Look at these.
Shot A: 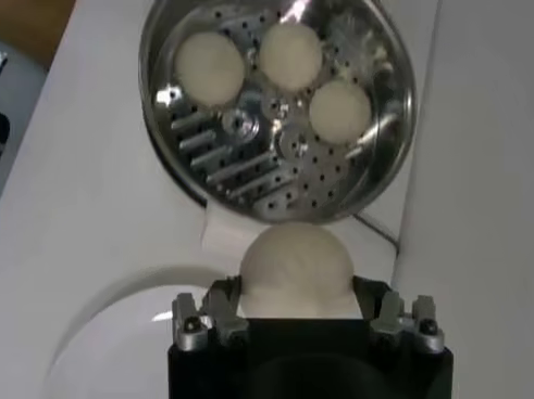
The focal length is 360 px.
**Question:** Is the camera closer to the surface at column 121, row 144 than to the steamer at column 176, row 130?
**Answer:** no

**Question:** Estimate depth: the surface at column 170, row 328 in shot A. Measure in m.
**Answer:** approximately 0.502 m

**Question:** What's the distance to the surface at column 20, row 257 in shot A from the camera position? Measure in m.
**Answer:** approximately 0.476 m

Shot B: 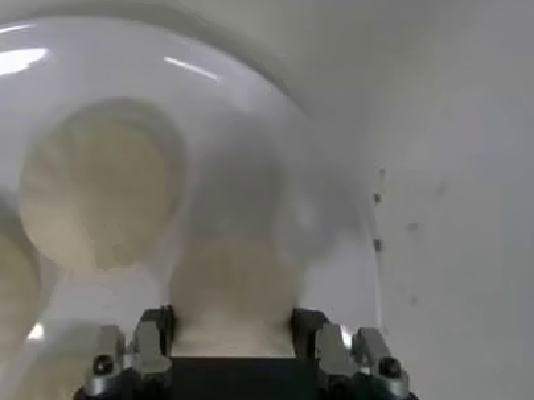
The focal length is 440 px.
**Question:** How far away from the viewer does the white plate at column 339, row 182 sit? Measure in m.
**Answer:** approximately 0.266 m

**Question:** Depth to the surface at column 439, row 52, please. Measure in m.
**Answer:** approximately 0.305 m

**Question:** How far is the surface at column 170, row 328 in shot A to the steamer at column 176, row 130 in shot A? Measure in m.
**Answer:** approximately 0.279 m

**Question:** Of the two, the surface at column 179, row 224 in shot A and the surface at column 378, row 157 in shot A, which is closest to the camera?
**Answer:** the surface at column 378, row 157 in shot A

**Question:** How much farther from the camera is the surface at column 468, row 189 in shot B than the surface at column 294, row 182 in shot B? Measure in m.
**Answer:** approximately 0.045 m

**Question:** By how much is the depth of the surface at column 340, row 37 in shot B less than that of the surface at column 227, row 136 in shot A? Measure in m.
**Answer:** 0.123 m

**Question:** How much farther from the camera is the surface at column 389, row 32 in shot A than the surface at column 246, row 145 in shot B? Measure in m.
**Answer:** 0.146 m

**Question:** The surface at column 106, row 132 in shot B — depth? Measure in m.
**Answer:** approximately 0.227 m

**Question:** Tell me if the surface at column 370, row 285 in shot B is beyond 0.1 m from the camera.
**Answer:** yes

